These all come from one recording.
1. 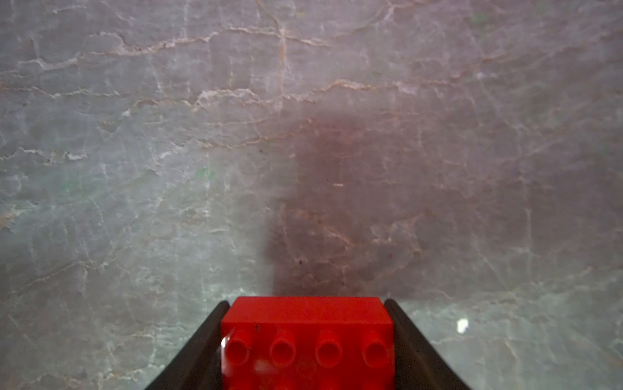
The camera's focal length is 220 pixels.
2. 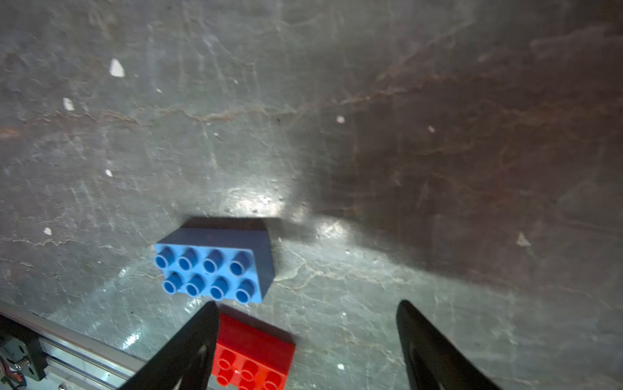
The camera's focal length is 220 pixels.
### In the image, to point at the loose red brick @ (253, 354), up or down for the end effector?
down

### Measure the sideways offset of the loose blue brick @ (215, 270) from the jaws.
48 mm to the left

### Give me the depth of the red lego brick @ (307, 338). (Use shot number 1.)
72 mm

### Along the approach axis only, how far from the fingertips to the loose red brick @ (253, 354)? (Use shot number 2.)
19 mm

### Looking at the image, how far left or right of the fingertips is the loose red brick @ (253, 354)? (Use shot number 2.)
36 mm to the left

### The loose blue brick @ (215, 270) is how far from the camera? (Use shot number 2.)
113 mm

